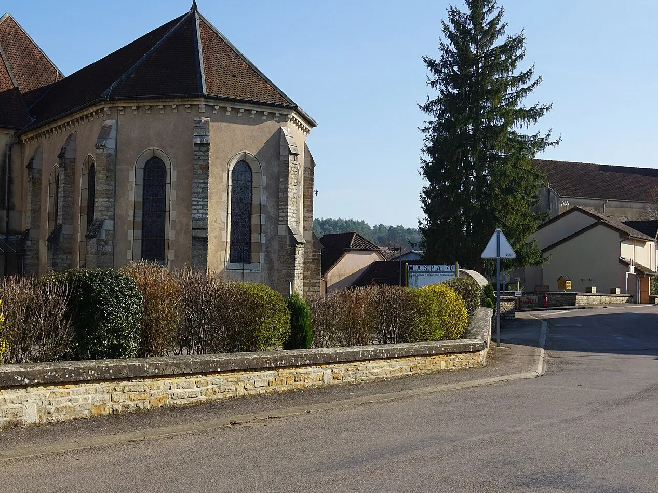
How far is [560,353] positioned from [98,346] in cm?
1375

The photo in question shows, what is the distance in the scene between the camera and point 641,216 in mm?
71370

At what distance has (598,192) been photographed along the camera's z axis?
69321 millimetres

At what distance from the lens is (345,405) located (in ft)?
39.2

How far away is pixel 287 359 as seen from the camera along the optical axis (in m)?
12.4

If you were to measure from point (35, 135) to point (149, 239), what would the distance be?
775 cm

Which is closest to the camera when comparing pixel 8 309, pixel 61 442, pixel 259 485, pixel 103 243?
pixel 259 485

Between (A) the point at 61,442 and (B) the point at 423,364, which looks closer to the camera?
(A) the point at 61,442

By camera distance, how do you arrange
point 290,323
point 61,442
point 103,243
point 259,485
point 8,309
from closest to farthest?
point 259,485 < point 61,442 < point 8,309 < point 290,323 < point 103,243

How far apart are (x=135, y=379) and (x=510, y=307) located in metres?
27.8

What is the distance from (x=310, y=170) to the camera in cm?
2704

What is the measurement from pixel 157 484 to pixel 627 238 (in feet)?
172

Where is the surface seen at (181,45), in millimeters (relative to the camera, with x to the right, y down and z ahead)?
(-4901, -6690, 26518)

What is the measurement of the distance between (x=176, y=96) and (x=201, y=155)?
2040 mm

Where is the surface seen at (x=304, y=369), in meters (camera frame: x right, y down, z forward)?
(-0.39, 1.93, 12.77)

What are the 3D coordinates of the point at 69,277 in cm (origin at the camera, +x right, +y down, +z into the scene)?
(-358, 43, 1099)

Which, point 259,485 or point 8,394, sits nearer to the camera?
point 259,485

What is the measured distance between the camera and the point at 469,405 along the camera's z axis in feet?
39.5

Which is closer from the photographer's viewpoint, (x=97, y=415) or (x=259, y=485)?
(x=259, y=485)

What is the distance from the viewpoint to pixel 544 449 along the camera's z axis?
8.85 m

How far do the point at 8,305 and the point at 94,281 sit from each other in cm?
121

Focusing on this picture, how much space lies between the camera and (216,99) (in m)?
24.6

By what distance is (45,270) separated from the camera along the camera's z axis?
28.0 meters
